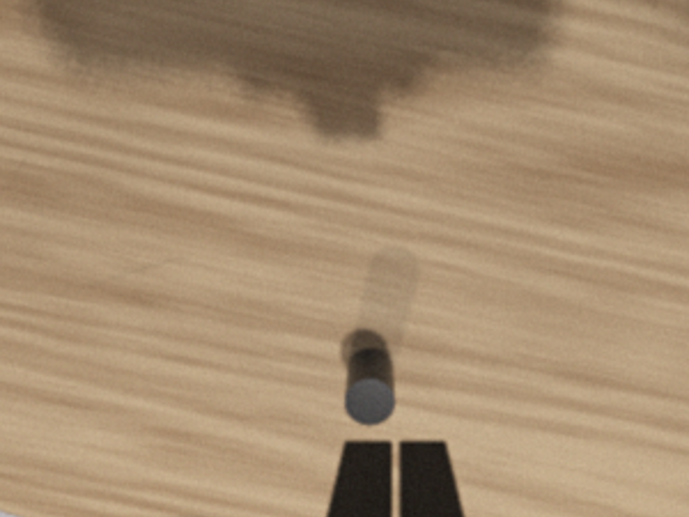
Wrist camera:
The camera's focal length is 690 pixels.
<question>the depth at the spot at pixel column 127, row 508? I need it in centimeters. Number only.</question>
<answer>29.2</answer>
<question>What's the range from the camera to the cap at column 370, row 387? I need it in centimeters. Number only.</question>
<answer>24.1</answer>
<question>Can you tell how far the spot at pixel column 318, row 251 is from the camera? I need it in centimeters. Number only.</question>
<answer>25.6</answer>
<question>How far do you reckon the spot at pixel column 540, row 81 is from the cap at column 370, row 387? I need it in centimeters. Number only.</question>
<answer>12.1</answer>
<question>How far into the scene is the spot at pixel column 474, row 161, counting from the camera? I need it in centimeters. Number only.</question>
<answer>24.3</answer>
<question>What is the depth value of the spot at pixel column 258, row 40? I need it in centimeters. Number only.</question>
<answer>23.5</answer>
